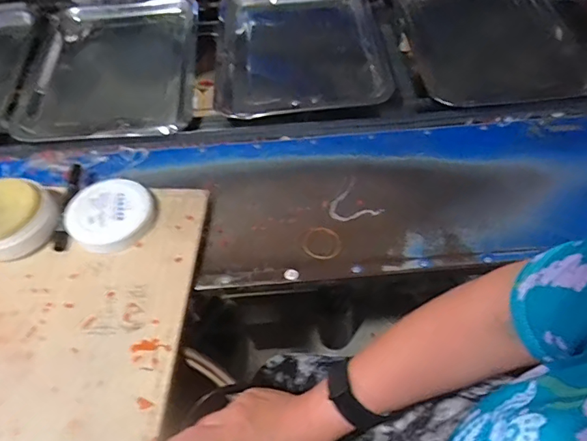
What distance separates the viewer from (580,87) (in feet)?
2.417

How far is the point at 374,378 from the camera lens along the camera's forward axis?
384mm

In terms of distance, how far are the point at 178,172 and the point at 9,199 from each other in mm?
218

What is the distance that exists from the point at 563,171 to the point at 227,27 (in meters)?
0.611

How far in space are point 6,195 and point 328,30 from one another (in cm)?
55.8

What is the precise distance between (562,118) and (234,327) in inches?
29.03

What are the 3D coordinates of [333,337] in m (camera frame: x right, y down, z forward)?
(0.101, 0.292, 1.143)

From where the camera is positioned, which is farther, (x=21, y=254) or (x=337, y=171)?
(x=337, y=171)

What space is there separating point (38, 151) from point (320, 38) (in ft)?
1.611

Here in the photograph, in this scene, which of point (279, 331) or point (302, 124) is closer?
point (302, 124)

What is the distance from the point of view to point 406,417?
48.5cm

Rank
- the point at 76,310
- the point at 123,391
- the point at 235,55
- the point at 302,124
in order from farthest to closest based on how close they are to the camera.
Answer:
the point at 235,55, the point at 302,124, the point at 76,310, the point at 123,391

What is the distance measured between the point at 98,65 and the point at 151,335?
3.538ft

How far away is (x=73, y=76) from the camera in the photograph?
135.6cm

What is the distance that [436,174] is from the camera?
2.141 ft

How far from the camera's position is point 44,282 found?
54.5cm

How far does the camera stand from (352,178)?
0.647 metres

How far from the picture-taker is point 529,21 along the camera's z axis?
0.906 meters

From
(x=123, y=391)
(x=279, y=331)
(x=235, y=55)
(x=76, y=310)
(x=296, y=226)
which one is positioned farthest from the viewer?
(x=279, y=331)

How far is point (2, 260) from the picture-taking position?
554 millimetres

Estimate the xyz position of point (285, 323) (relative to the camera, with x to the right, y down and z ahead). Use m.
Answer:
(-0.021, 0.256, 1.146)

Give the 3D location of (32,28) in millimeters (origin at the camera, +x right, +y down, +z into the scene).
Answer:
(-495, -364, 890)

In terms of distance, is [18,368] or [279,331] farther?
[279,331]
